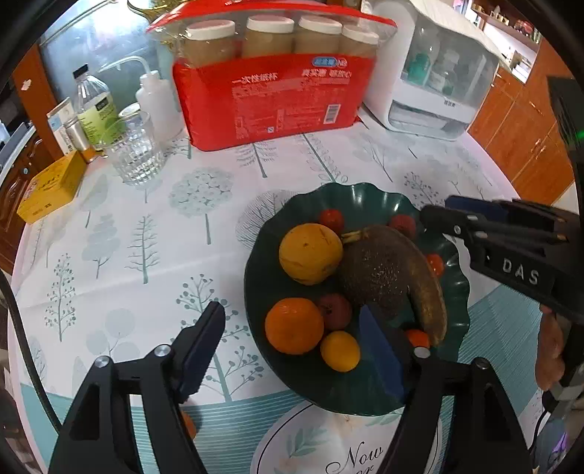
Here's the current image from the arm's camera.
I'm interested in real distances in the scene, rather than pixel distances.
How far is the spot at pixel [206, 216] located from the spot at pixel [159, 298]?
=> Around 109mm.
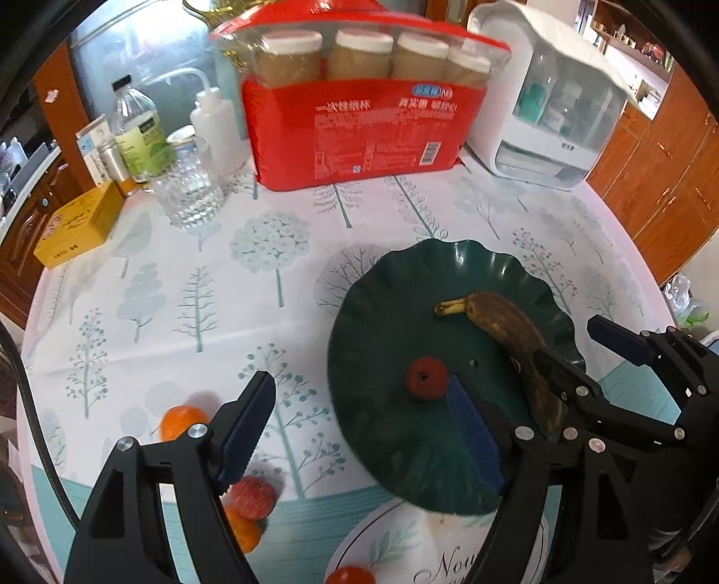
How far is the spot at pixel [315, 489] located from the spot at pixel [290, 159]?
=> Around 312mm.
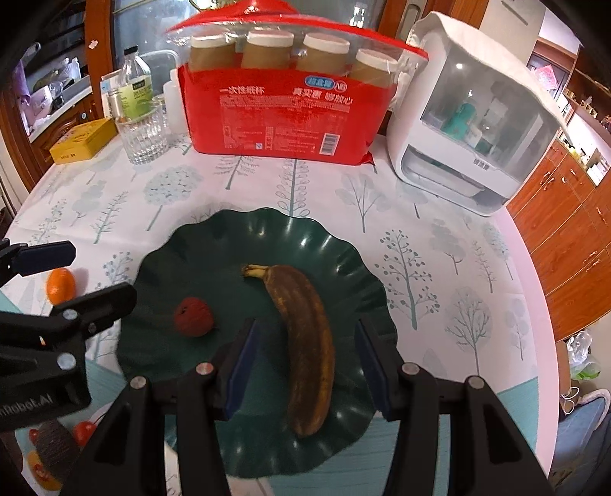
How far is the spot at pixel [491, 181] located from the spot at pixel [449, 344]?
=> Around 265mm.
